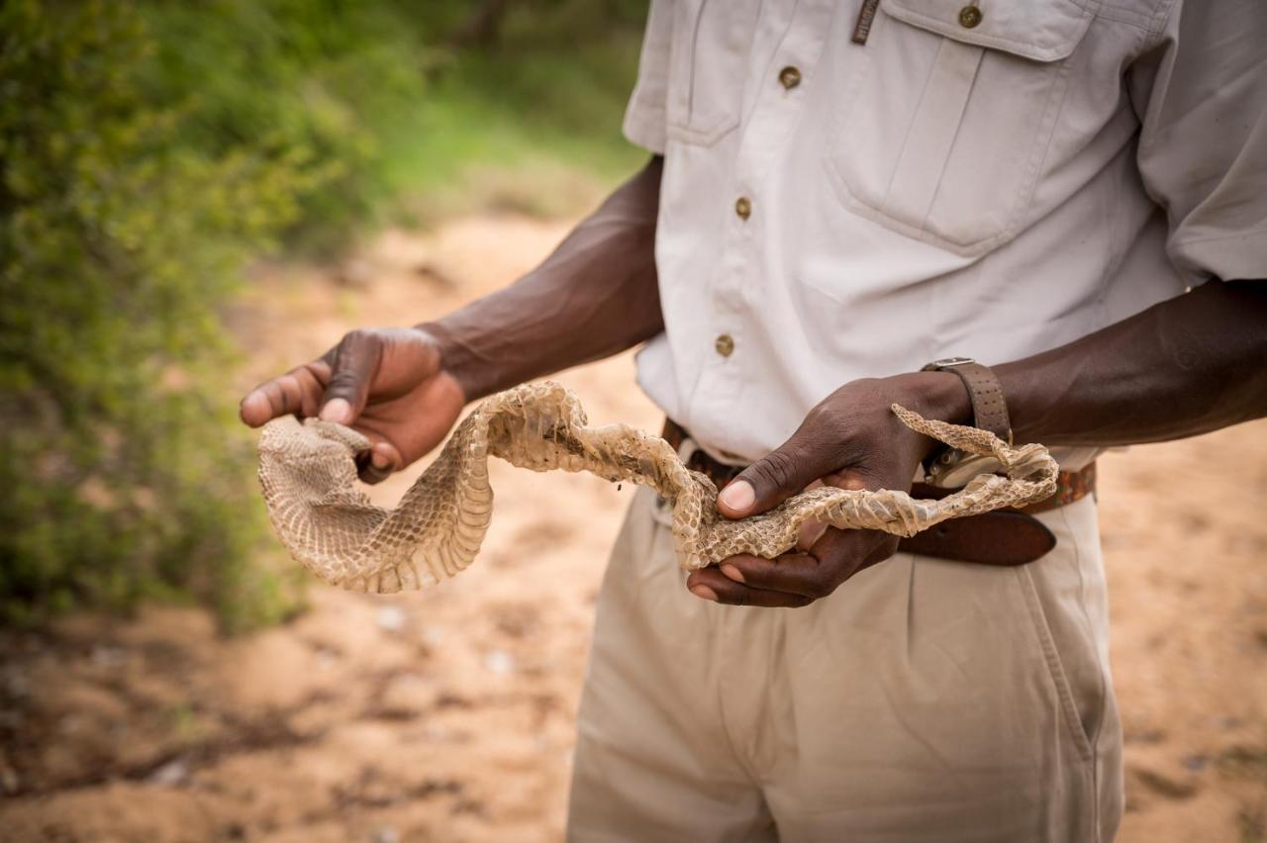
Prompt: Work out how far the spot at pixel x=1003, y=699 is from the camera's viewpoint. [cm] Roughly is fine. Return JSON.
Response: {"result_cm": 99}

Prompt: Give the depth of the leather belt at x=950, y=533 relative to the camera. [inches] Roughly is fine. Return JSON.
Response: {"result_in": 38}

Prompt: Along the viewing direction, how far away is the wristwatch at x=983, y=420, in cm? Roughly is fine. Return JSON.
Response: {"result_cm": 91}

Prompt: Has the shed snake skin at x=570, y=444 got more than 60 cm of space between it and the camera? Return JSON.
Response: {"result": true}

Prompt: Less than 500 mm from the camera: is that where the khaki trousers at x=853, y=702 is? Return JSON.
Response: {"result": false}

